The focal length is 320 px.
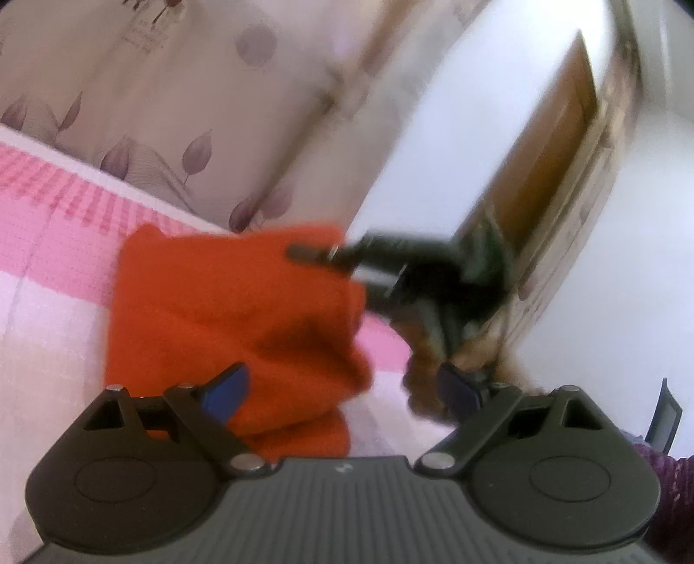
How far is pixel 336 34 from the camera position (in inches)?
19.48

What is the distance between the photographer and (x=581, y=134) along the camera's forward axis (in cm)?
110.8

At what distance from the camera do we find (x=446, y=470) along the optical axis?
5.4 cm

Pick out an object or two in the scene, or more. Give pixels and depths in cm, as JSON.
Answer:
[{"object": "pale curtain", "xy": [174, 109], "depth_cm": 44.6}, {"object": "wooden door", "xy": [560, 174], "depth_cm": 119.9}]

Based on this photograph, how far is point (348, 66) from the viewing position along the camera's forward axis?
53.9 cm

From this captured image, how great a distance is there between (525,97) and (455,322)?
1014mm

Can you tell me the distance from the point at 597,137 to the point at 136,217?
1.75 m

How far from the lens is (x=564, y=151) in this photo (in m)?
1.13

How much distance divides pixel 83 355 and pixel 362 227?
0.67m

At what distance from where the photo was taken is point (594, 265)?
1268 mm

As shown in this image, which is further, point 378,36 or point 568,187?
point 568,187

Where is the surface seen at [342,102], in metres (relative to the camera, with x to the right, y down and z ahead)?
(-0.007, -0.351, 0.561)

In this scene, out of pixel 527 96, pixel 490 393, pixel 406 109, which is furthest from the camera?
pixel 527 96

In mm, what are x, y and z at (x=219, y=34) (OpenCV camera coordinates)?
(-221, -435, 405)

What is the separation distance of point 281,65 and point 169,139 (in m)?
0.25

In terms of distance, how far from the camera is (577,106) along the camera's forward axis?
3.288 feet

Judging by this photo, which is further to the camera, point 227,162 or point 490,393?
point 227,162

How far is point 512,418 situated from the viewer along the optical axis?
0.245 ft
